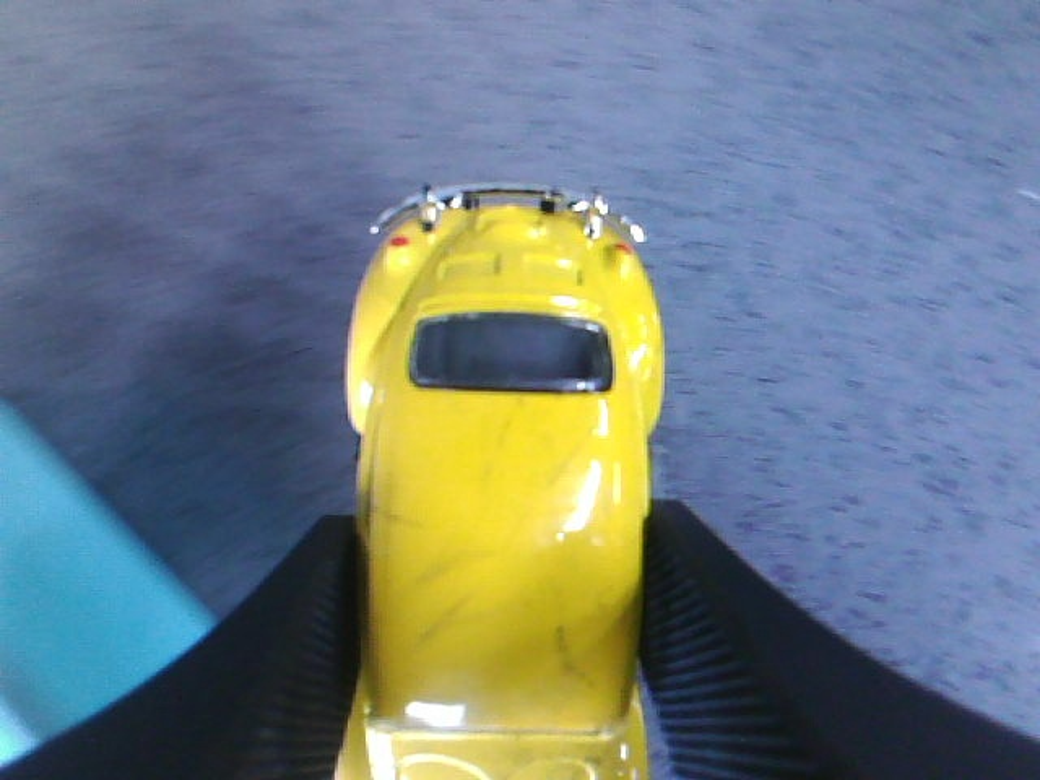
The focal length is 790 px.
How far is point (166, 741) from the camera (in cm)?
6.6
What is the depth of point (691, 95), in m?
0.26
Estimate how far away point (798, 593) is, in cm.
24.7
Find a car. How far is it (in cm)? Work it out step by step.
Pixel: (507, 342)
Endpoints: (356, 480), (648, 485)
Apparent size = sqrt((648 - 356)^2 + (485 - 480)^2) = 292 px
Real size: about 3.9 cm
Distance from the camera = focal length * real size / apparent size = 790 * 3.9 / 292 = 10.6 cm
